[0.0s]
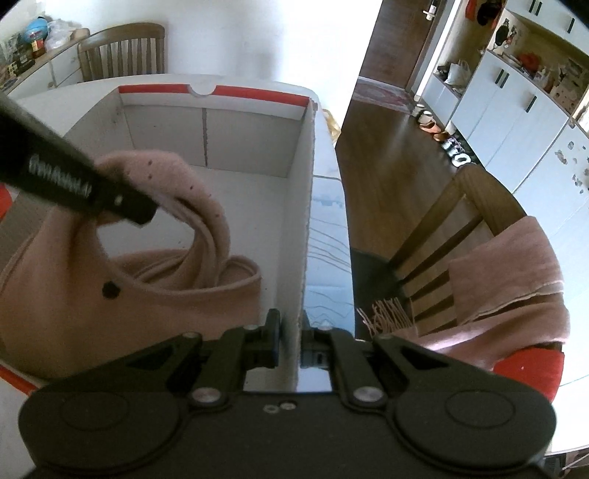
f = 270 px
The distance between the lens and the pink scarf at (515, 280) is 31.5 centimetres.
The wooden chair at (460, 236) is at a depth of 48.1 centimetres.
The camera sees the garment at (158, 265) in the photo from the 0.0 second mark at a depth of 19.7 centimetres.
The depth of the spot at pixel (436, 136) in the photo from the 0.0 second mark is 194.8 centimetres.
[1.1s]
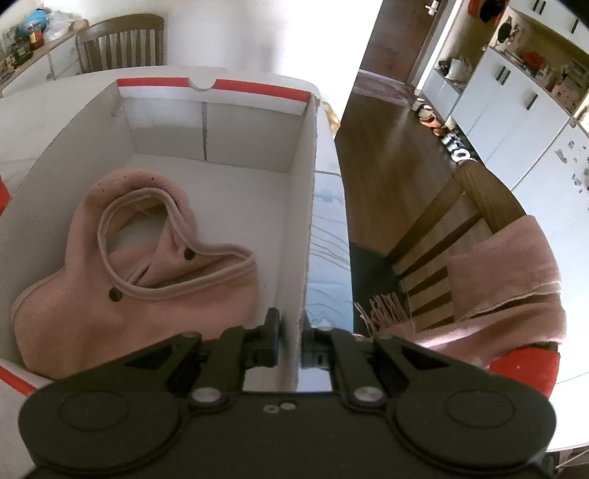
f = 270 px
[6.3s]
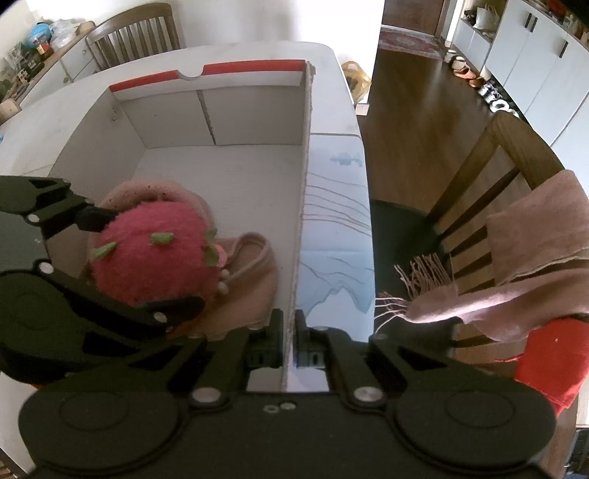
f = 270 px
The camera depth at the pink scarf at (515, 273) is 32.4 centimetres.
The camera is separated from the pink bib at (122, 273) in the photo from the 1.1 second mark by 18.7 centimetres.
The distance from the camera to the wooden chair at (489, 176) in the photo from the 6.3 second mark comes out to 117.9 centimetres.
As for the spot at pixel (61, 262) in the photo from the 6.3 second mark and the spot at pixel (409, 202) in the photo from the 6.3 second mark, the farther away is the spot at pixel (409, 202) in the photo from the 6.3 second mark.
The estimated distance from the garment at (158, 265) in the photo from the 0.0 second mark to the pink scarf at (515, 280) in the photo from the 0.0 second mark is 46.8 centimetres.
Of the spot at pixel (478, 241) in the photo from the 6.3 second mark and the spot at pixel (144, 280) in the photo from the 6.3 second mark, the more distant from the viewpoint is the spot at pixel (478, 241) in the photo from the 6.3 second mark.
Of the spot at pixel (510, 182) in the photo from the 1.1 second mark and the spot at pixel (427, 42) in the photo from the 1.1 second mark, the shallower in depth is the spot at pixel (510, 182) in the photo from the 1.1 second mark.
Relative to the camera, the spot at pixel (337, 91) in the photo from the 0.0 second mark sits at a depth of 112.1 centimetres.
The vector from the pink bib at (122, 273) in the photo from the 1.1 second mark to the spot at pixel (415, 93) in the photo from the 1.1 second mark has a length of 303.1 centimetres.
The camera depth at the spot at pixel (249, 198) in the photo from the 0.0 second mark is 28.2 centimetres.
